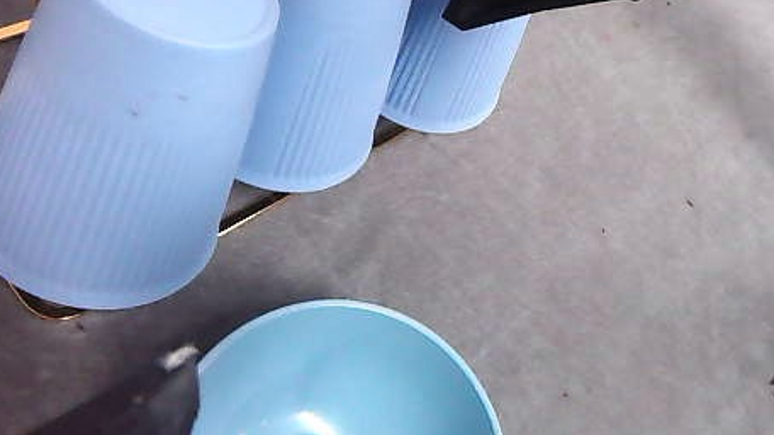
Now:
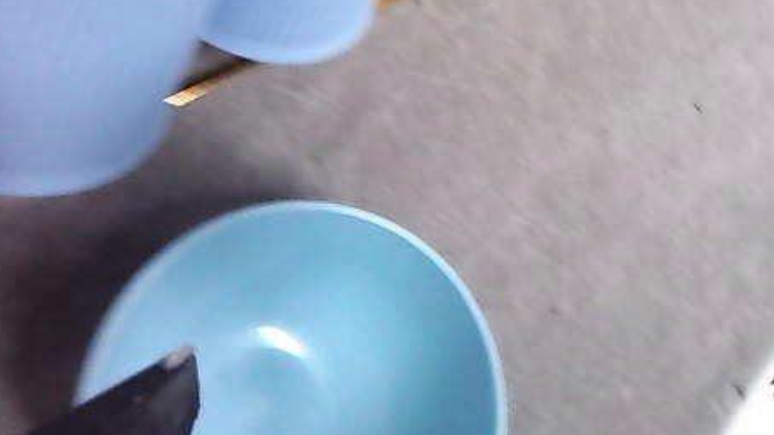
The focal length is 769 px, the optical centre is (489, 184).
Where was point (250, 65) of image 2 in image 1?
[281, 197]
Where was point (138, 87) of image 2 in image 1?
[189, 217]
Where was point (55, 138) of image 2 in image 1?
[127, 262]
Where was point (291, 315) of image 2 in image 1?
[324, 403]
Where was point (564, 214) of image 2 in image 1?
[569, 306]
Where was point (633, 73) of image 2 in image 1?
[626, 177]
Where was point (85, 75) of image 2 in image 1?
[149, 210]
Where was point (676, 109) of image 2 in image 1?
[669, 205]
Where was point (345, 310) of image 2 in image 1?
[368, 397]
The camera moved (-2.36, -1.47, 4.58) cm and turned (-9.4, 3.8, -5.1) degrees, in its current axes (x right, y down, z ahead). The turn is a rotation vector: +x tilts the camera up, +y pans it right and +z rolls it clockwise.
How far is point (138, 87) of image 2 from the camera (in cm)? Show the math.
In image 1: (189, 217)
Lens distortion: small
With the camera's turn undone = (189, 217) rotated by (9.4, -3.8, 5.1) degrees = (129, 59)
Disparity in y = 59 - 87 = -28 px
Pixels from centre = 59 - 184 = -125 px
Depth = (focal length * move down - pixels from centre * move ahead) / disparity = (769 * (-1.47) - (-125) * 4.58) / (-28) = (-1130.43 - (-572.5)) / (-28) = -557.93 / (-28) = 19.9 cm
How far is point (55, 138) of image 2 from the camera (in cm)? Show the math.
In image 1: (127, 262)
Lens distortion: small
With the camera's turn undone = (127, 262) rotated by (9.4, -3.8, 5.1) degrees = (62, 100)
Disparity in y = 100 - 138 = -38 px
Pixels from centre = 100 - 184 = -84 px
Depth = (focal length * move down - pixels from centre * move ahead) / disparity = (769 * (-1.47) - (-84) * 4.58) / (-38) = (-1130.43 - (-384.72)) / (-38) = -745.71 / (-38) = 19.6 cm
